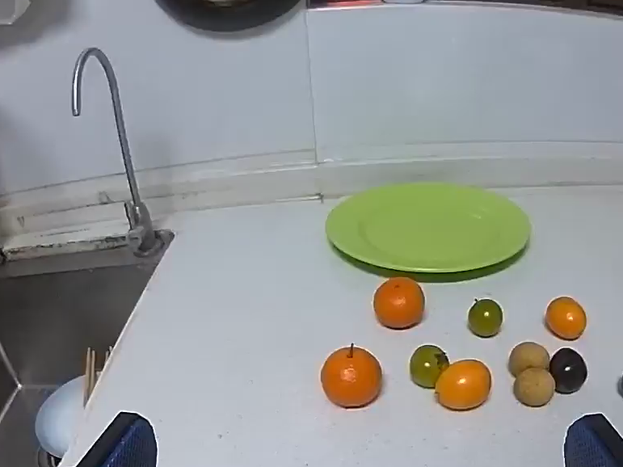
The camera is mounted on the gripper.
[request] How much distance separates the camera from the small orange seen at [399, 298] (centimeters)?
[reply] 38.1
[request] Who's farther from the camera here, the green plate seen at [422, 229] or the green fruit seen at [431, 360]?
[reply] green plate
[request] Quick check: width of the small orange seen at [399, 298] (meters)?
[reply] 0.039
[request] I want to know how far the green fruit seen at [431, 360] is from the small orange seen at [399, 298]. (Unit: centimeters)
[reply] 7.0
